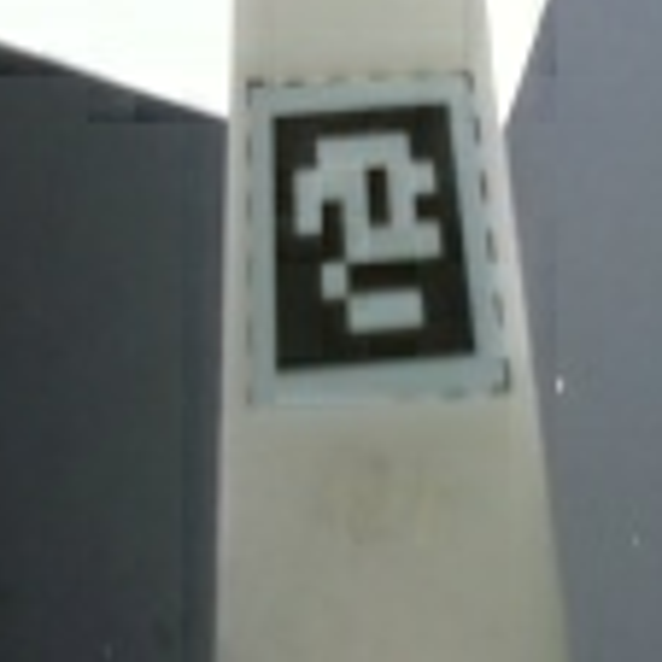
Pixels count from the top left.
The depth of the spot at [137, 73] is 0.18 m.
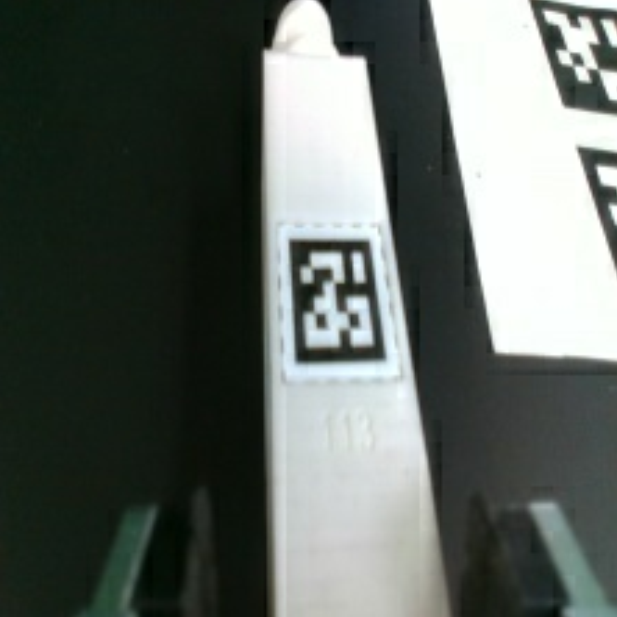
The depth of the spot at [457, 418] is 0.12 m.
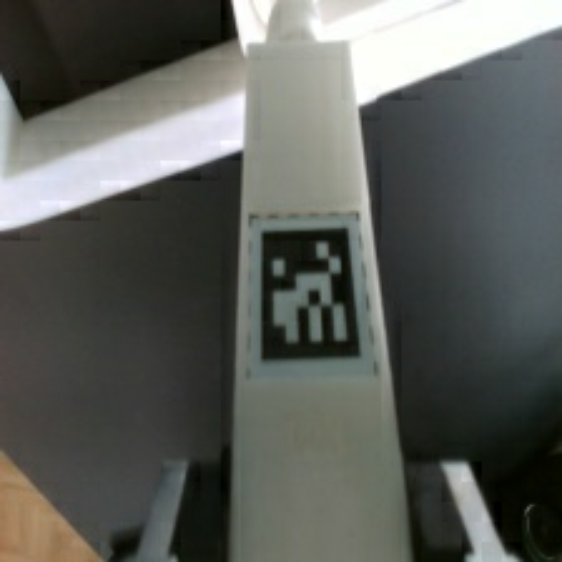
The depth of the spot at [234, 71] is 0.21 m.
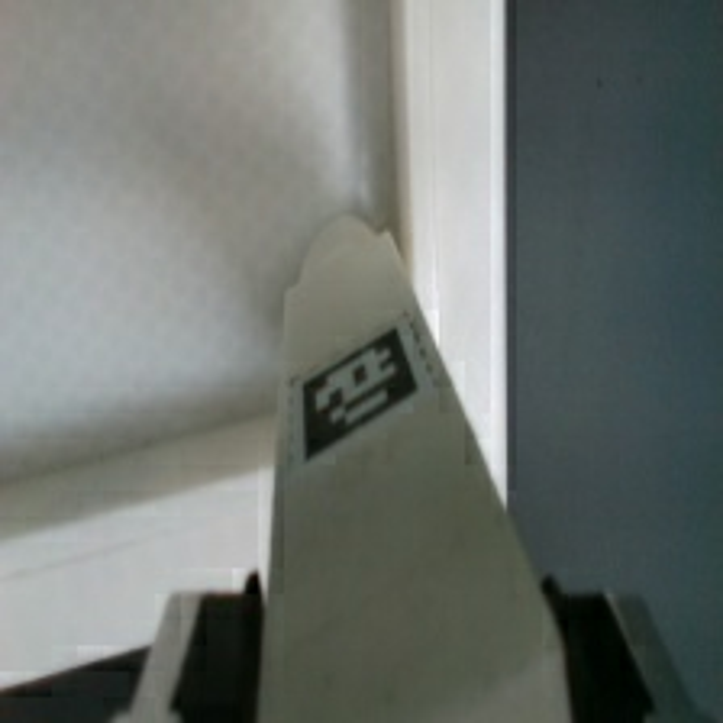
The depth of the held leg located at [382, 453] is 0.08 m.
